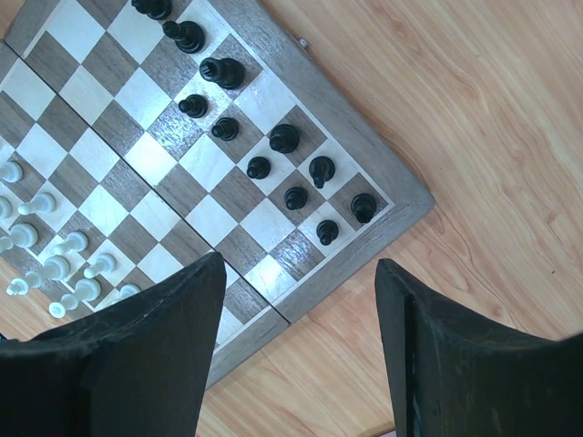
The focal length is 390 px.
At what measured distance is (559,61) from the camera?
0.805 feet

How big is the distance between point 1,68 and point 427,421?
1.125 ft

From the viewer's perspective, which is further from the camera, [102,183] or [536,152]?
[102,183]

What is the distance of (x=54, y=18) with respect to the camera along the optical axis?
26.8 cm

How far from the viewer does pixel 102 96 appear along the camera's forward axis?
278 mm

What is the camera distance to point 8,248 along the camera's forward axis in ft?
0.993

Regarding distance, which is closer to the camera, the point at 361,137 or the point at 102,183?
the point at 361,137

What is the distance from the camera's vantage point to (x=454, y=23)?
25.0 centimetres

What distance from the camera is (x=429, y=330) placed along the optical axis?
0.251 ft

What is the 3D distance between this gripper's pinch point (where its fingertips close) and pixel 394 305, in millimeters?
50

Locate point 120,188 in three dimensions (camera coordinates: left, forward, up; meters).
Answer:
(0.126, 0.296, 0.022)

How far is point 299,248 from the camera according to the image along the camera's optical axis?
287mm

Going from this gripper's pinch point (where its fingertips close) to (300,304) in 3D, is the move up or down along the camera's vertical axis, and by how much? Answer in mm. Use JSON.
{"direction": "down", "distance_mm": 48}

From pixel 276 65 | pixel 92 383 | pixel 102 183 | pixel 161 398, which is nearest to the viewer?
pixel 92 383

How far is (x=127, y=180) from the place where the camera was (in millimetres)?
293

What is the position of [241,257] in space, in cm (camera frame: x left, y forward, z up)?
(3.7, 29.6, -2.9)

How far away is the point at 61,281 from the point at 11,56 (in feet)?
0.564

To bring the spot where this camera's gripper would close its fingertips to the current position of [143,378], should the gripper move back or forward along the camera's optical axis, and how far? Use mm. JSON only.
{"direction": "back", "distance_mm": 70}

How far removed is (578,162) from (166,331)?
0.961 feet

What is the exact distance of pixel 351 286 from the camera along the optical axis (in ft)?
1.036

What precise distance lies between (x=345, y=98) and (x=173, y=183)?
0.447ft

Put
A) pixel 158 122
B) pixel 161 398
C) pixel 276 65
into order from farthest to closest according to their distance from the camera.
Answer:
pixel 158 122 > pixel 276 65 > pixel 161 398

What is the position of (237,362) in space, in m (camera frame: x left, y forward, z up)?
(0.044, 0.324, -0.118)

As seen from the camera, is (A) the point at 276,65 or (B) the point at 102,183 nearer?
(A) the point at 276,65

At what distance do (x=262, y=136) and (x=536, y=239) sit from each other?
0.215 m

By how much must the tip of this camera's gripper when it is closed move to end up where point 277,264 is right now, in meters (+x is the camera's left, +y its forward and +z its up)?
(0.013, 0.143, -0.017)

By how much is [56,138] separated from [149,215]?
8.7 centimetres
